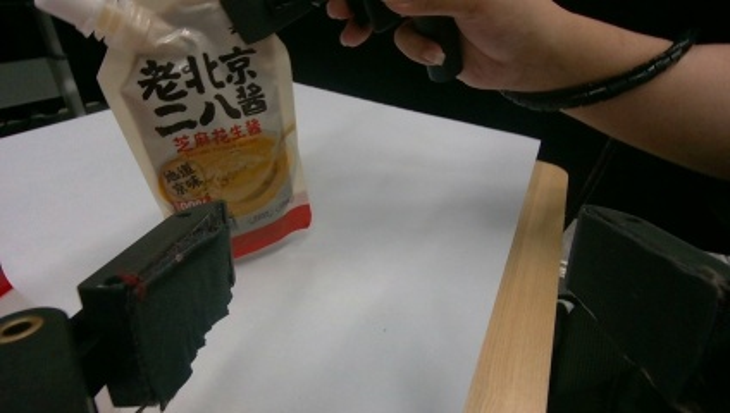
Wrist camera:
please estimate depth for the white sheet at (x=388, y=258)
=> 0.281 m
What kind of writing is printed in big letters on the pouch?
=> bold black Chinese characters
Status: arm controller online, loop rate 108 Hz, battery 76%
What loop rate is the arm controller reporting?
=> The arm controller is reporting a loop rate of 108 Hz.
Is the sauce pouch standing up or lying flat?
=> standing upright
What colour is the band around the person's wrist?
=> The band on the wrist is black.
